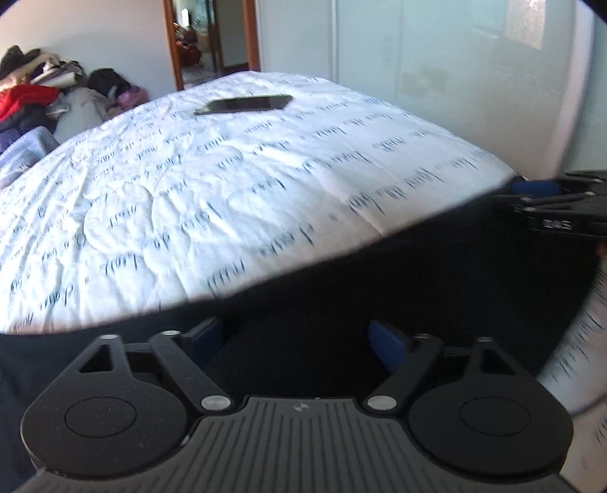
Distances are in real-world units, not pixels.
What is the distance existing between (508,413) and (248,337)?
0.122 m

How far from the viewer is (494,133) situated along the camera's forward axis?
1.496 ft

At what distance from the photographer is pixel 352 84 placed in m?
0.784

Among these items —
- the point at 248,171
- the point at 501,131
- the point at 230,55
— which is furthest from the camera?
the point at 230,55

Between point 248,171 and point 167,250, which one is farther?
point 248,171

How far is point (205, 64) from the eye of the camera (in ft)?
11.135

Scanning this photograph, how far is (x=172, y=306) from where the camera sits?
0.159 metres

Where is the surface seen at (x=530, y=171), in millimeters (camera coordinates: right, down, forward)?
(466, -168, 412)

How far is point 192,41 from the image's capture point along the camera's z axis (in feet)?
10.294

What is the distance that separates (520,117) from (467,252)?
464mm

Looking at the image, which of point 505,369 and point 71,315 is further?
point 71,315

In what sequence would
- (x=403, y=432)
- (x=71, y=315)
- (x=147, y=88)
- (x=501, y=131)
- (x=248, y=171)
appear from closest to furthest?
(x=403, y=432)
(x=71, y=315)
(x=248, y=171)
(x=501, y=131)
(x=147, y=88)

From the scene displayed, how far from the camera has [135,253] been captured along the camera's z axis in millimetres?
199

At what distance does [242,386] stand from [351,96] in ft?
1.393

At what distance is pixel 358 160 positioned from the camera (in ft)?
0.854

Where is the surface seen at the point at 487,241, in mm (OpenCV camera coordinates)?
(139, -10, 177)

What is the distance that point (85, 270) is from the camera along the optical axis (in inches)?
7.46

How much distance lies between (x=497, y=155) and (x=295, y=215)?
534 mm

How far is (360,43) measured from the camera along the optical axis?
2.146ft

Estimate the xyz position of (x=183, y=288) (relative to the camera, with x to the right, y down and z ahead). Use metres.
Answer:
(-0.077, 0.022, 0.176)

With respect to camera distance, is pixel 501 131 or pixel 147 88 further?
pixel 147 88

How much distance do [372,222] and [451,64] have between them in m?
0.555

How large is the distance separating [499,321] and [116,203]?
1.130 feet
